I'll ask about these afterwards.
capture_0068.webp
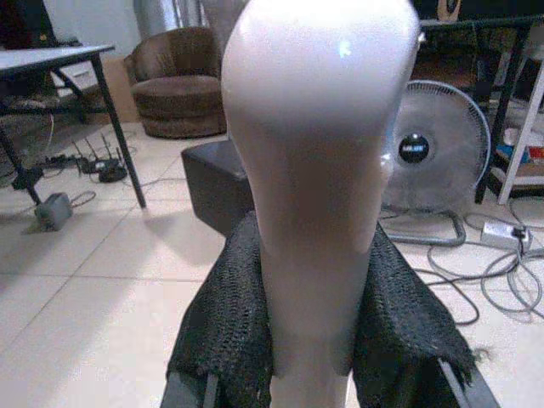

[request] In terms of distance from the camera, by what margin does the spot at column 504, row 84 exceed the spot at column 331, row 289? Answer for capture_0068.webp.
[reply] 104.1 centimetres.
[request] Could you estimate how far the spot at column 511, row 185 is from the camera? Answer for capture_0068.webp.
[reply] 124.6 centimetres.
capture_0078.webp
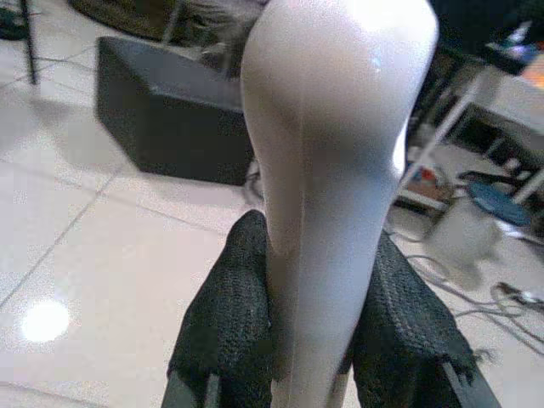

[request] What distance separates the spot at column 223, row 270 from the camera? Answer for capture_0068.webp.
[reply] 6.6 centimetres.
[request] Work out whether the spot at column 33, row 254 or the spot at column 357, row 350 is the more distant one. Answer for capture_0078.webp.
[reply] The spot at column 33, row 254.
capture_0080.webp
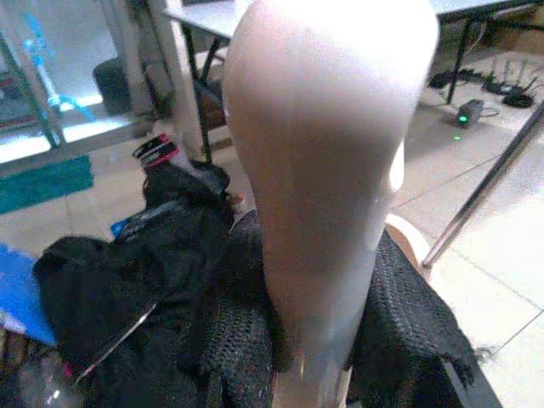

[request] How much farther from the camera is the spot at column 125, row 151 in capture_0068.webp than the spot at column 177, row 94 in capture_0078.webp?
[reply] 36.6 centimetres.
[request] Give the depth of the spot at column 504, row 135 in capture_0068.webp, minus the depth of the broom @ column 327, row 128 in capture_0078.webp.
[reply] 127.0 centimetres.
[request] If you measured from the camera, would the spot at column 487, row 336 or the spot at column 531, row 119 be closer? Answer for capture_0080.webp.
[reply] The spot at column 531, row 119.
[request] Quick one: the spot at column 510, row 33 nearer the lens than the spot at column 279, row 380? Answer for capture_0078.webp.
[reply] No.
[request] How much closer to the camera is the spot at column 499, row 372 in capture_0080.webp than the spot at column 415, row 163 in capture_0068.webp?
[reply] 26.8 centimetres.
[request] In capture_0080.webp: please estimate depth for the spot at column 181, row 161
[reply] 102.4 centimetres.
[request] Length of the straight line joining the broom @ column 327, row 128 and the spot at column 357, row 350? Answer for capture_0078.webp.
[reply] 4.4 centimetres.
